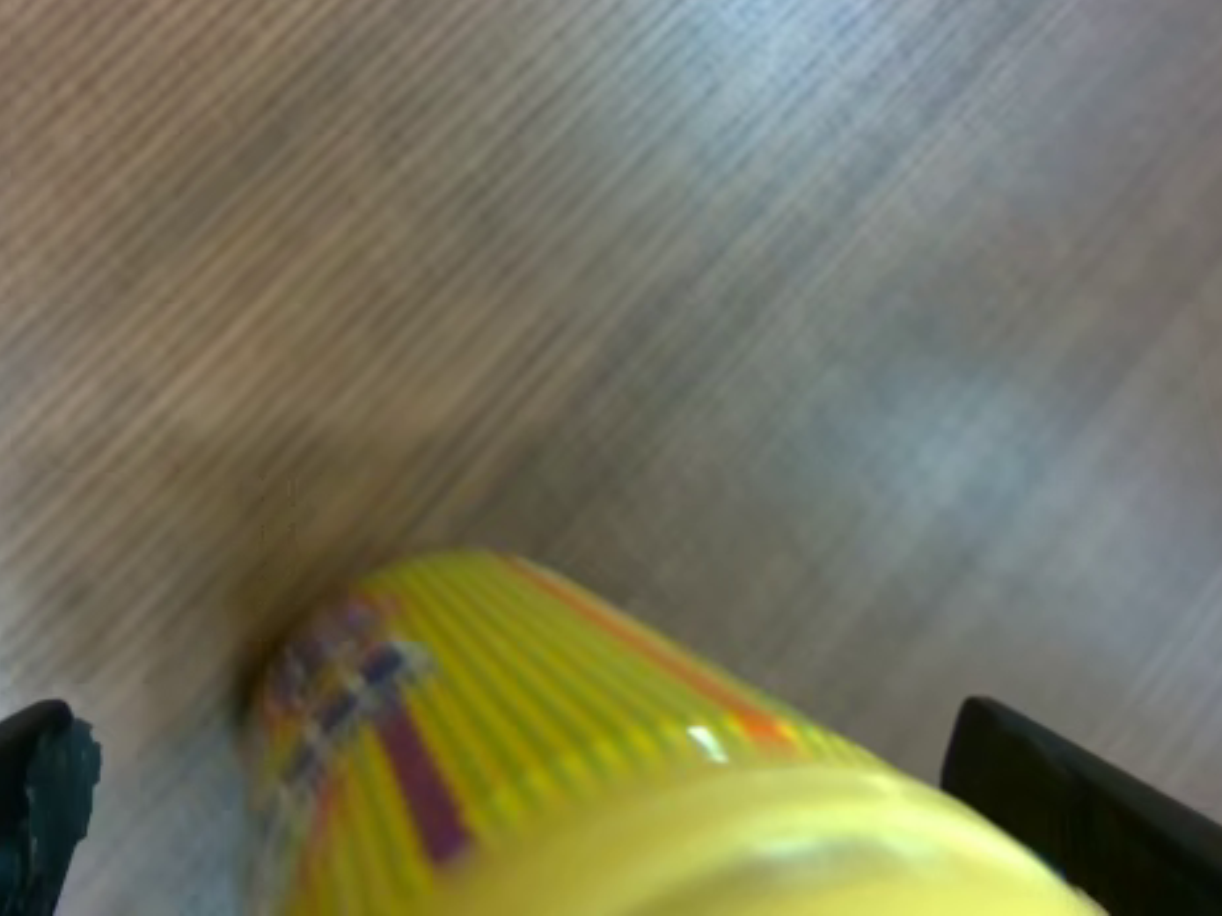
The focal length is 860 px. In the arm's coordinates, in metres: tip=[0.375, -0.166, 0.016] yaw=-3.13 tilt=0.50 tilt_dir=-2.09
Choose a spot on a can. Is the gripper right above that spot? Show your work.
Can: at (513, 761)
Where the gripper would land: (454, 666)
Error right in the picture ≈ -0.010 m, ignoring height (the point only appears right of the landing spot because of the viewpoint)
Error up in the picture ≈ 0.014 m, ignoring height (the point only appears below the landing spot because of the viewpoint)
Picture right, in the arm's axes = (cos(yaw), sin(yaw)) = (cos(-3.13), sin(-3.13)) = (-1.000, -0.012)
Picture up, in the arm's axes = (-sin(yaw), cos(yaw)) = (0.012, -1.000)
Move = error right * picture right + error up * picture up = -0.010 * (-1.000, -0.012) + 0.014 * (0.012, -1.000) = (0.010, -0.014) m
New position = tip + move = (0.375, -0.166) + (0.010, -0.014) = (0.385, -0.180) m
Distance to move = sqrt(0.010^2 + (-0.014)^2) = 0.017 m
Lined up (within 0.02 m)? 0.017 < 0.02, so yes
